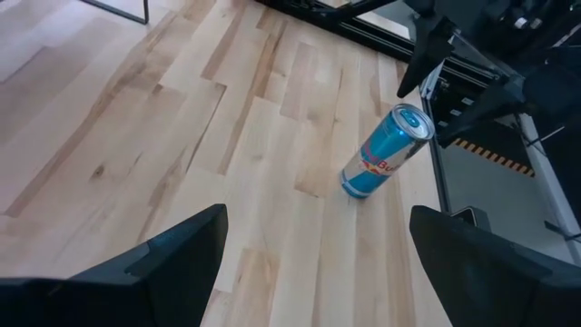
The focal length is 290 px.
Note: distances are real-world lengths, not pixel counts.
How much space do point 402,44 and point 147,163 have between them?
0.621 m

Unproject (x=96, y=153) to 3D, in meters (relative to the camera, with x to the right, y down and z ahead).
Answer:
(-0.219, -0.015, 0.326)

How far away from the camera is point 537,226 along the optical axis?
1877 millimetres

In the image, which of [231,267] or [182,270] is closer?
[182,270]

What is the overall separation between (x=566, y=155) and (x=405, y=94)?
2.620 m

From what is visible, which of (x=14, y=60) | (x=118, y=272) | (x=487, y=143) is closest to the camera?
(x=118, y=272)

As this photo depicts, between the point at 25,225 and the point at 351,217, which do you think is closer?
the point at 25,225

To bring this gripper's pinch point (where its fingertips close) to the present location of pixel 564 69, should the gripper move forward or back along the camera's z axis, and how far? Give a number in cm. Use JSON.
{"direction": "forward", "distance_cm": 9.7}

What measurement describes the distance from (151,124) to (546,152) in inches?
115.86

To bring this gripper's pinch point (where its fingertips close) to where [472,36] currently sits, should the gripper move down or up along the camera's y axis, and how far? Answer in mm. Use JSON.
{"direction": "up", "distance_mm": 133}

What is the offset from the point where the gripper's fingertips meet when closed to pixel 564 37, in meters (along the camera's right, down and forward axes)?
(0.195, -0.116, 0.111)

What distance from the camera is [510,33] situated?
23.0 cm

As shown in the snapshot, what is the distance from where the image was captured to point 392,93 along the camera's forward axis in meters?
0.587

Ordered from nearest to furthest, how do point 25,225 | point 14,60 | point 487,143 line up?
1. point 25,225
2. point 14,60
3. point 487,143

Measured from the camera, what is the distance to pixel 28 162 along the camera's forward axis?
298 mm

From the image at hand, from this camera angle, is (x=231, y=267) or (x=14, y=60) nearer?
(x=231, y=267)

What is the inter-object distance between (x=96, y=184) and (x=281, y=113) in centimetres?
26.0

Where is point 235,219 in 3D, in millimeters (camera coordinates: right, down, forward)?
(-65, 60, 335)

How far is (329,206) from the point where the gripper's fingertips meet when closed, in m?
0.281

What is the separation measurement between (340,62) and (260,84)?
0.656ft

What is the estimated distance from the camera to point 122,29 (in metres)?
0.446

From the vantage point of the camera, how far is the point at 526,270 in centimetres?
6.1

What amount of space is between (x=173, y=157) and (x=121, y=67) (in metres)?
0.166

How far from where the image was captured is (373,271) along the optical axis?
0.353 metres

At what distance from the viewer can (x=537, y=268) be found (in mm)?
61

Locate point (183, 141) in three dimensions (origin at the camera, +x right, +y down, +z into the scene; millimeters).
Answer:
(-138, -32, 370)

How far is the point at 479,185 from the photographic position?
6.277ft
